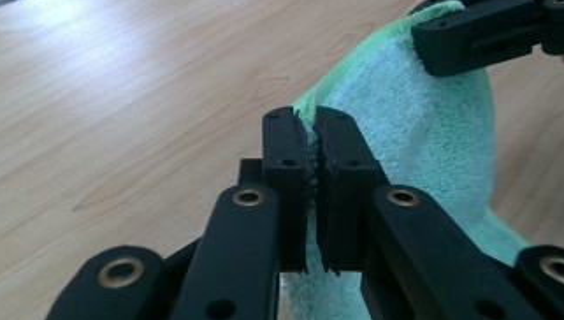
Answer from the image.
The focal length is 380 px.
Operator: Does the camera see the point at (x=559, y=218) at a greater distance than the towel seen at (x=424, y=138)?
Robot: yes
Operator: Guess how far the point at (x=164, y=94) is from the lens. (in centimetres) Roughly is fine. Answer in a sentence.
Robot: It's 25 cm away.
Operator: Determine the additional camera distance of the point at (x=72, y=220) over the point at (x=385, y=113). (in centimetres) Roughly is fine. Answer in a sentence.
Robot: It's 5 cm deeper.
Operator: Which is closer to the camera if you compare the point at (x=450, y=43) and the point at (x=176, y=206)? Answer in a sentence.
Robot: It's the point at (x=450, y=43).
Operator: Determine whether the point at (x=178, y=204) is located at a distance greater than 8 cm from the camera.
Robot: yes
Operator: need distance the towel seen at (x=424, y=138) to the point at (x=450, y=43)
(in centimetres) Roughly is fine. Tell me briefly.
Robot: roughly 4 cm
